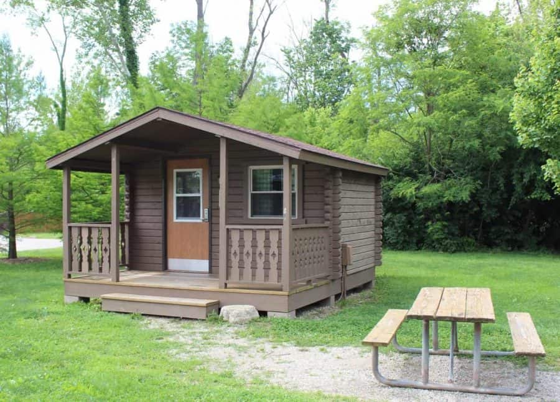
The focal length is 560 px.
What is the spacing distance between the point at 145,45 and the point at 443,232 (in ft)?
51.0

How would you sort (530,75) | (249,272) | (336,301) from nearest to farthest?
(249,272) < (336,301) < (530,75)

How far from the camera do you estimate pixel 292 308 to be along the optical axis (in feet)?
24.9

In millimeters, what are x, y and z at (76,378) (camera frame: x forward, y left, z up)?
(4762, 1740, -1509)

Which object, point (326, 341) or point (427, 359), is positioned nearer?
point (427, 359)

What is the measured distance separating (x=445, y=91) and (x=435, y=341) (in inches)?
549

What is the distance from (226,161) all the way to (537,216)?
1484cm

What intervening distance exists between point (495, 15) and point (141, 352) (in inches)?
762

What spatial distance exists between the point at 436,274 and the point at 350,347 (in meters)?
7.50

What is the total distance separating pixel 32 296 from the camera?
9.64m

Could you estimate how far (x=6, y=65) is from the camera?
50.7ft

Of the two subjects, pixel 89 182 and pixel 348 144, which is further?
pixel 348 144

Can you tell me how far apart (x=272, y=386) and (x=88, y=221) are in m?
10.4

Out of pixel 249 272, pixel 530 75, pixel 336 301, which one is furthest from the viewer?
pixel 530 75

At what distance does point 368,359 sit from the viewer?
5.65 meters

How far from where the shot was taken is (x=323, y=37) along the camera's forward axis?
105ft

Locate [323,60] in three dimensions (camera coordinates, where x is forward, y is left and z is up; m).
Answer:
(31.77, -2.50, 8.01)

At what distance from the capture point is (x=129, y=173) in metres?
10.4

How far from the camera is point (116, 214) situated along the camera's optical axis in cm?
859

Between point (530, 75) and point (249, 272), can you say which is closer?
point (249, 272)

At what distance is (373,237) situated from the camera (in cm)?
1121

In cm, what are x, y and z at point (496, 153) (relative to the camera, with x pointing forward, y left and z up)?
(1753, -682, 149)

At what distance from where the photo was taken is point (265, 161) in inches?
367
